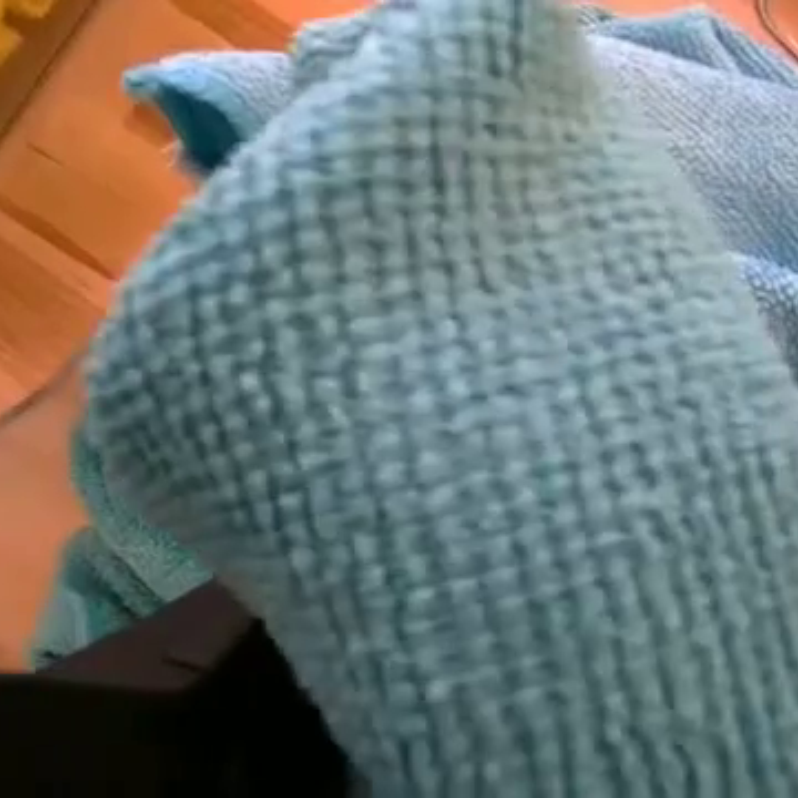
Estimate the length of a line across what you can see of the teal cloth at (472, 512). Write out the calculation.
Real span ≈ 5.2 cm
Endpoints: (279, 648), (759, 313)
Span in the image = √((759 − 279)² + (648 − 313)²) = 585 px
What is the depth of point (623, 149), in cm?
6.6
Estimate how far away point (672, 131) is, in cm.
15.4
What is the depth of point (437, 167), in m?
0.059
